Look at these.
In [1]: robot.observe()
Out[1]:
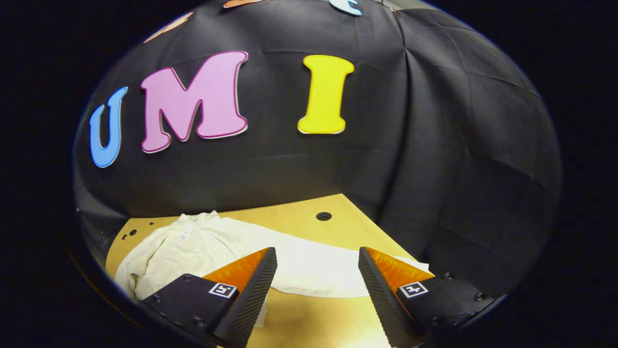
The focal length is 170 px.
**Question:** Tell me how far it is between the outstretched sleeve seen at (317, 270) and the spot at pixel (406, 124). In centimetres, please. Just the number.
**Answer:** 65.3

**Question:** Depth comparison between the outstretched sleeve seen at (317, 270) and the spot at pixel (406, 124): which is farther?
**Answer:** spot at pixel (406, 124)

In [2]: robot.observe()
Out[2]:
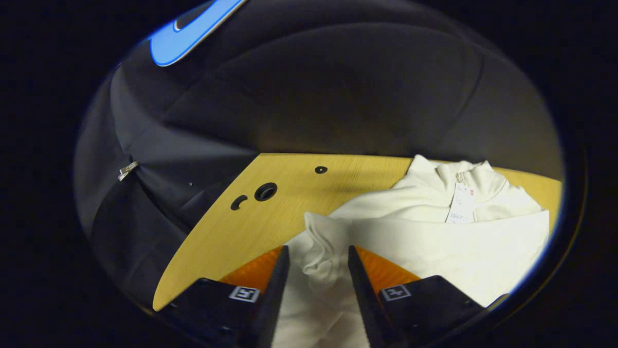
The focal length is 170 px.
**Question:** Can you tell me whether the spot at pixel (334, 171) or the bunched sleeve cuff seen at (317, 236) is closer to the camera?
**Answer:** bunched sleeve cuff seen at (317, 236)

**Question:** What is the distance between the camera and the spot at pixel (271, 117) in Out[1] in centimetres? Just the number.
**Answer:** 44.8

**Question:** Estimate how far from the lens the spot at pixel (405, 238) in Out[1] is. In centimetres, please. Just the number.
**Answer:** 61.1

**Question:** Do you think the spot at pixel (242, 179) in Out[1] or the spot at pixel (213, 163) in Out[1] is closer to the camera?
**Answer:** spot at pixel (213, 163) in Out[1]

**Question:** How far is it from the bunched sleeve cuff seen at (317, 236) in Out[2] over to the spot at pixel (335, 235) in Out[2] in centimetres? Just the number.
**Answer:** 2.2

